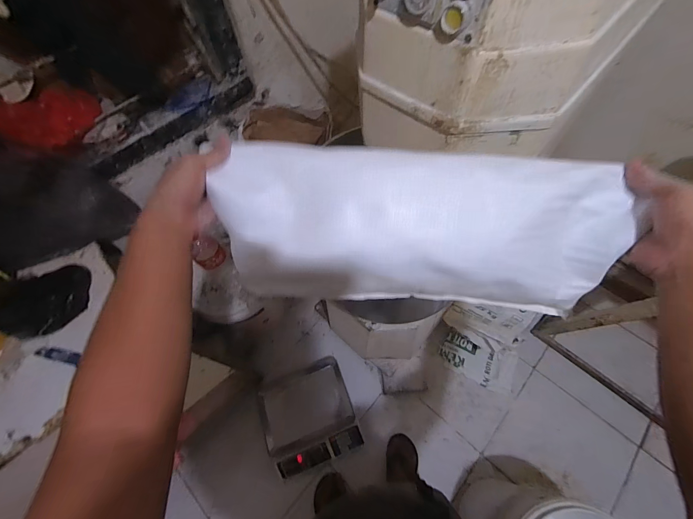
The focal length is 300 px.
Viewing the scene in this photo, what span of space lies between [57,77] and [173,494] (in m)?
1.32

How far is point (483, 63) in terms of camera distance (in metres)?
0.36

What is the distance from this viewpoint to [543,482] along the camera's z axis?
111.7 centimetres

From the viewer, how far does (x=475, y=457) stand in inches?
44.22

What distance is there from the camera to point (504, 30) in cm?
33.6

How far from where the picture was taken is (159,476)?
215mm

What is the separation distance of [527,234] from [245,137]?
880 millimetres

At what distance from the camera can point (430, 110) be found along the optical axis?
0.44 metres

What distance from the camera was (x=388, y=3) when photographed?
0.39 meters

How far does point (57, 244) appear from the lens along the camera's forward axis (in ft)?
2.48

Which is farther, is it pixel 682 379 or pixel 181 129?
pixel 181 129

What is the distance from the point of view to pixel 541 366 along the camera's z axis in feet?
4.11

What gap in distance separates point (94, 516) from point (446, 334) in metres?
1.26

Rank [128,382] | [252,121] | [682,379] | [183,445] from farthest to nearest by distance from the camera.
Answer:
[183,445] → [252,121] → [682,379] → [128,382]

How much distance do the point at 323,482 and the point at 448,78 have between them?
50.00 inches

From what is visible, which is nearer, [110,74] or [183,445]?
[110,74]

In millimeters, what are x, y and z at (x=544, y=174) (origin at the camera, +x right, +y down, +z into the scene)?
(201, -87, 305)

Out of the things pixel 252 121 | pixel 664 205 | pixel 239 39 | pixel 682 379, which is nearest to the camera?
pixel 682 379

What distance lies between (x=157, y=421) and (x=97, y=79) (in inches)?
35.88

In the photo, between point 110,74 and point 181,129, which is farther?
point 181,129

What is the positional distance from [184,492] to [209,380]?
57.8 cm

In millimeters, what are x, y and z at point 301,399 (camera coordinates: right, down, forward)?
(-171, 532, 1142)

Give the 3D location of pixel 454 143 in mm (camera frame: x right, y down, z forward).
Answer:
(165, -177, 457)
